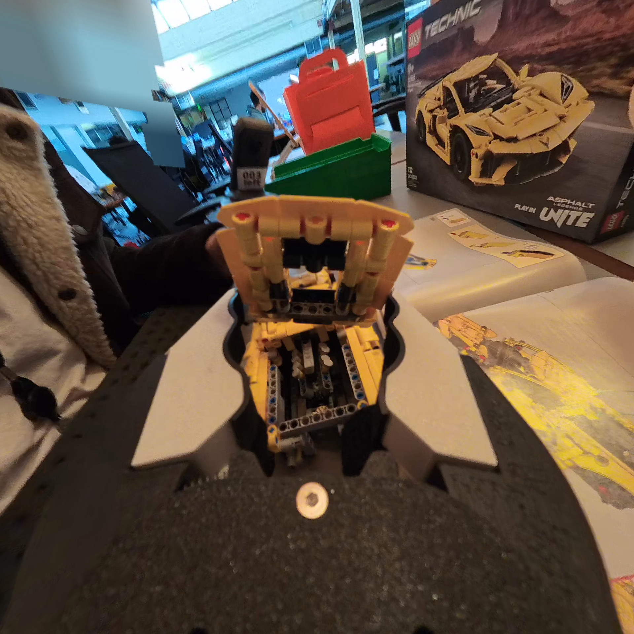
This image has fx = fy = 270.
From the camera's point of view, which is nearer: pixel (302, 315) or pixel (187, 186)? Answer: pixel (302, 315)
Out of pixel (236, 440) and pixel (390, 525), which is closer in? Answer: pixel (390, 525)
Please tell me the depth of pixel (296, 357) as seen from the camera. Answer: 9.0 inches
